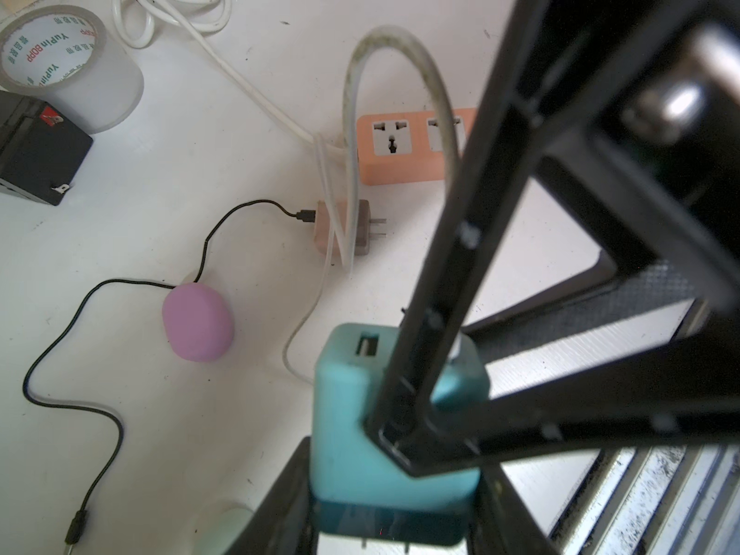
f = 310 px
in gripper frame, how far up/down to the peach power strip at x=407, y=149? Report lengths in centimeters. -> up: 5.9 cm
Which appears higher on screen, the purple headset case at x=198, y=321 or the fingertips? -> the purple headset case at x=198, y=321
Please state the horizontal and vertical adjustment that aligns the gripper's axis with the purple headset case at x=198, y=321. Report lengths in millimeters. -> left: 145 mm and down: 45 mm
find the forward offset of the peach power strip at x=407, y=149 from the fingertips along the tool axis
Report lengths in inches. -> 8.9 in
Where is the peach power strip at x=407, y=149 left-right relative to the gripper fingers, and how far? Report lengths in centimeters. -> right: 1.3 cm
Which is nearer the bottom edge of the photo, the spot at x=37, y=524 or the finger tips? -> the spot at x=37, y=524
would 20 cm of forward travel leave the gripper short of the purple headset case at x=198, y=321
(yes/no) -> no
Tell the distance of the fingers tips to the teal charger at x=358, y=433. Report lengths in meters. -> 0.029 m
